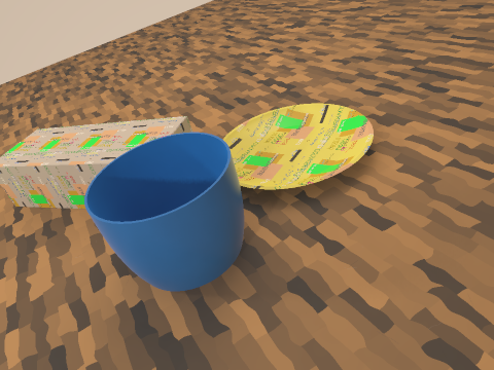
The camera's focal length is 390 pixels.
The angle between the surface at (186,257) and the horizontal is 84°.
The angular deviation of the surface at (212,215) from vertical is 1°.
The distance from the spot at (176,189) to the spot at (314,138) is 17 cm.
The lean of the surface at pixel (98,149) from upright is 90°.
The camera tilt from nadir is 55°.
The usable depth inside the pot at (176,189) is 9 cm.
